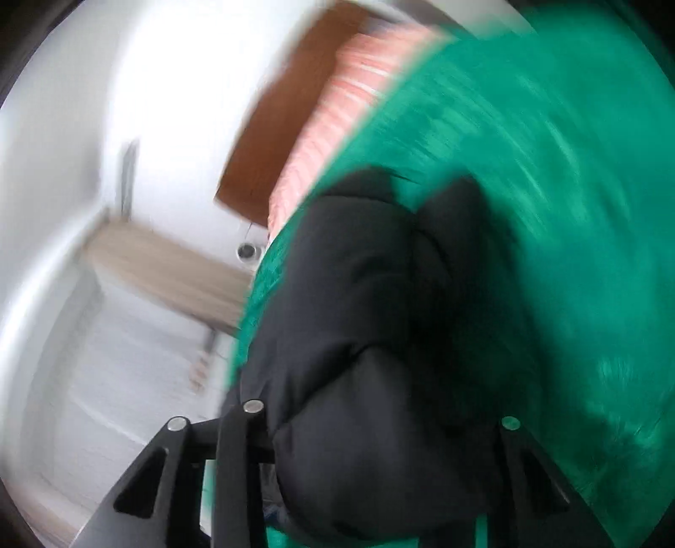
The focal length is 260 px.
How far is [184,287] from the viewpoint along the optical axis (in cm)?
215.1

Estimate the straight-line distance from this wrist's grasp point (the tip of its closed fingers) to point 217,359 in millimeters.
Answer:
2339

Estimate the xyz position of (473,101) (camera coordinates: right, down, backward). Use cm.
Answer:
(16.1, -22.6, -22.4)

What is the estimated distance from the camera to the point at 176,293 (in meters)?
2.074

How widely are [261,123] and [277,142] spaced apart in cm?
19.1

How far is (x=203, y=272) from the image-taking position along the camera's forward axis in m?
2.336

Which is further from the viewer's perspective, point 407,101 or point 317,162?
point 317,162

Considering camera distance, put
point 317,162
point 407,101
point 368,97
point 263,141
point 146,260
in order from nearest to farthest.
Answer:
point 407,101, point 368,97, point 317,162, point 263,141, point 146,260

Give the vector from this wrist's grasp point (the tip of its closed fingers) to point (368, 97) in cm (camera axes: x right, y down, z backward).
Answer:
(13.2, -94.8, -86.3)

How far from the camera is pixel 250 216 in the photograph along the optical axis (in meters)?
2.011

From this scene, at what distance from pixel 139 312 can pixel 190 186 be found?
1.636 metres

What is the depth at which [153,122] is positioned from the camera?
1432mm

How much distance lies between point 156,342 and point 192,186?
174.1 cm

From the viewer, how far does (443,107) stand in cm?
28.9

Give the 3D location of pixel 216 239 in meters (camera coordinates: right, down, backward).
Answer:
(-1.221, -0.478, -2.316)

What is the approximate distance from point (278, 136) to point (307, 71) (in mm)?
514

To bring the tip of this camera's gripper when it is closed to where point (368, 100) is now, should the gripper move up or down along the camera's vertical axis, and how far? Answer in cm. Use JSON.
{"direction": "up", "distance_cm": 91.9}

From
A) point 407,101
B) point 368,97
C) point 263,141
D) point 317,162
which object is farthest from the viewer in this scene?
point 263,141

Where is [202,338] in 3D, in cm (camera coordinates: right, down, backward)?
(-146.1, 53.3, -243.6)

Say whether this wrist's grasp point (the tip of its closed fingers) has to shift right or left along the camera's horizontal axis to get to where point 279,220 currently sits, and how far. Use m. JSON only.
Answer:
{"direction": "left", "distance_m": 0.378}

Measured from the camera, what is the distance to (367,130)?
677 mm

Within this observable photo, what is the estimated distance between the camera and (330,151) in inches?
45.91

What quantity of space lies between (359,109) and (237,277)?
2.011m

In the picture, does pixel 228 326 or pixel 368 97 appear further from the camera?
pixel 228 326

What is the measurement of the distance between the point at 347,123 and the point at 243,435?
4.400ft

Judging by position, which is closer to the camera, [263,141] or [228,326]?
[263,141]

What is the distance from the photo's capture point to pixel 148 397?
2014 millimetres
